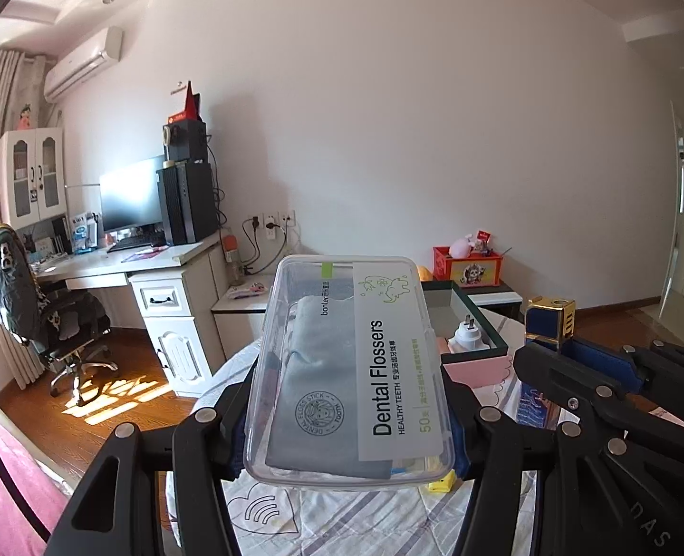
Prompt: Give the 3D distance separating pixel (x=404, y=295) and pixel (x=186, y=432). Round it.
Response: Best guess: 3 in.

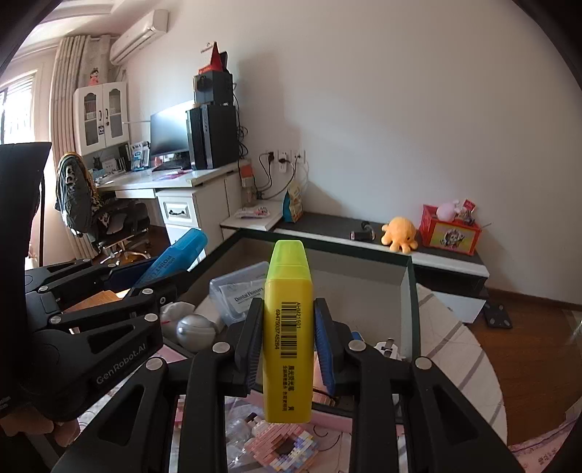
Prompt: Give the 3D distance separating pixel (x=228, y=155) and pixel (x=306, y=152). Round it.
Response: Best guess: 18 in.

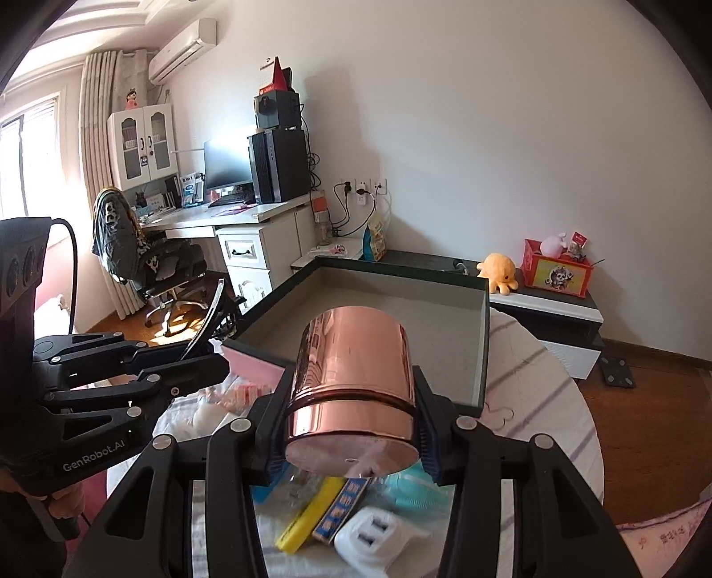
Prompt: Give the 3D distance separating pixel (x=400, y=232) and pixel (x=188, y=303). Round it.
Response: Best guess: 62 in.

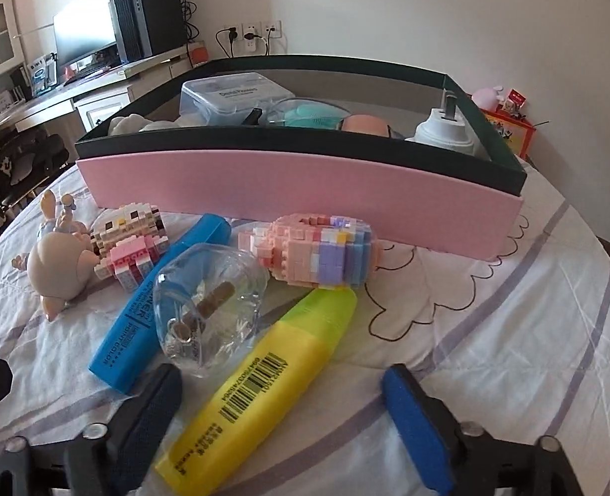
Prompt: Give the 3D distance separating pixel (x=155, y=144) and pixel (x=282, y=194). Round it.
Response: Best guess: 3 in.

